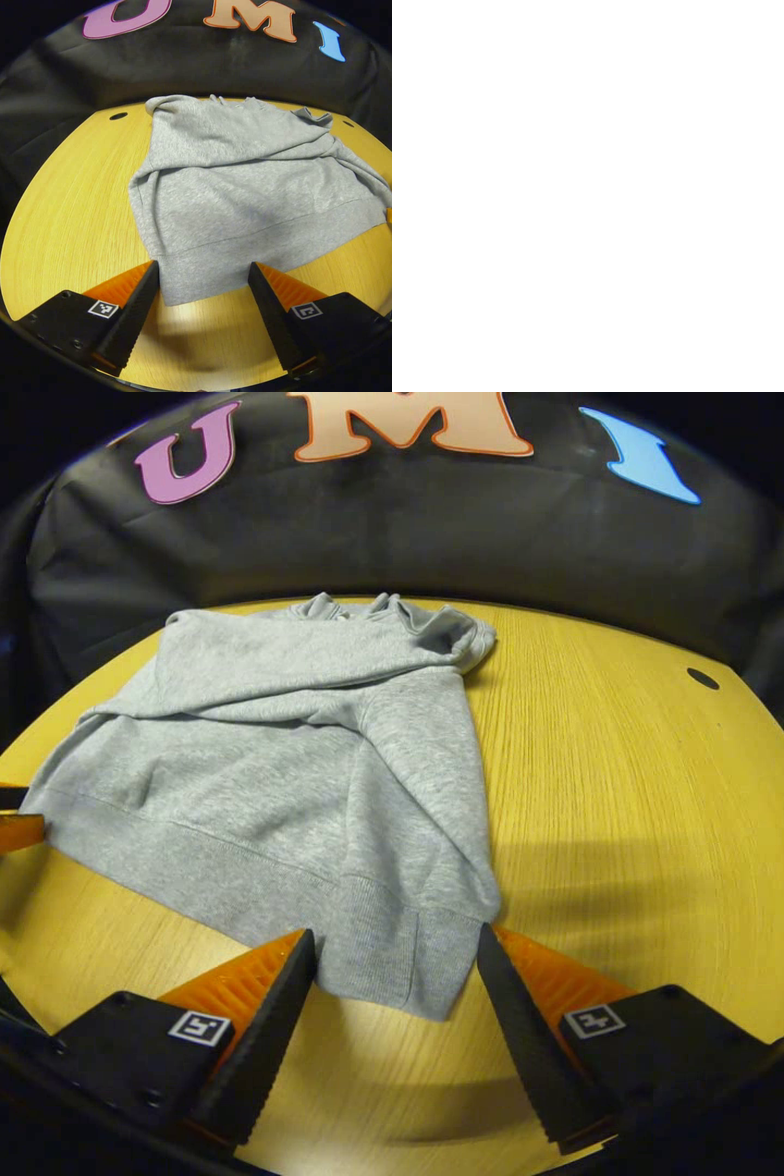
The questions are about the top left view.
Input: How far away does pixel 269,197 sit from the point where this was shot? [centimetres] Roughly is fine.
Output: Approx. 19 cm.
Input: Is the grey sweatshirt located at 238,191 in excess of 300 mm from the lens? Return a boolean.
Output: False
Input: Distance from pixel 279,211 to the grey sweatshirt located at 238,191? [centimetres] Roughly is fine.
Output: Approx. 5 cm.
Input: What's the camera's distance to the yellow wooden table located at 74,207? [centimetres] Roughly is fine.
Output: Approx. 19 cm.
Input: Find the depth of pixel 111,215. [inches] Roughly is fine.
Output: Approx. 7 in.
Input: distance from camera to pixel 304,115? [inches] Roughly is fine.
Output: Approx. 11 in.
